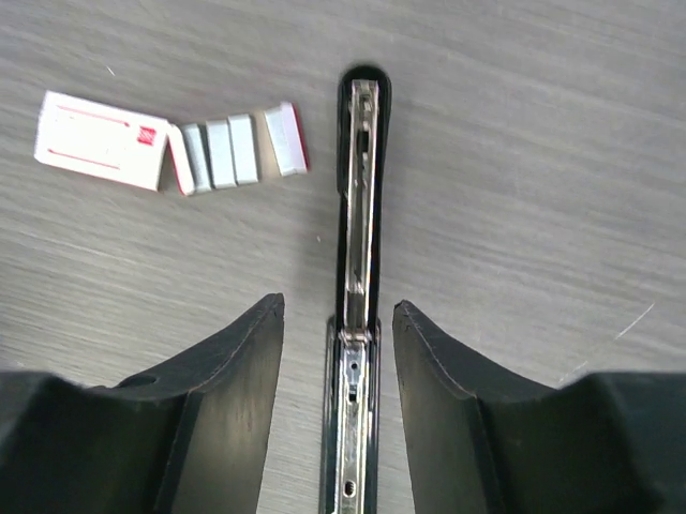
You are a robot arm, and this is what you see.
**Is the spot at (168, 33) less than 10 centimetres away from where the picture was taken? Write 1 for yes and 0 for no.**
0

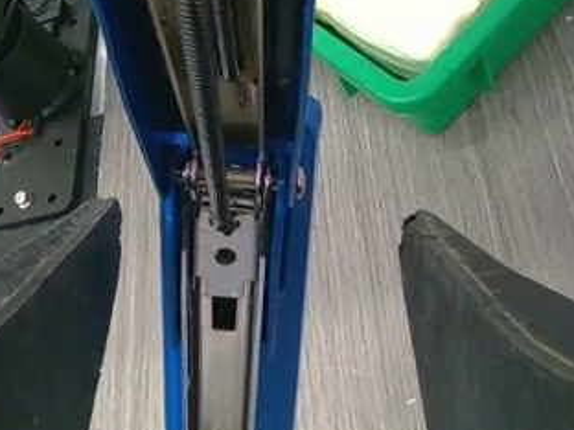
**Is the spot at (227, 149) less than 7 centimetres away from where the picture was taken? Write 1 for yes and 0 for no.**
0

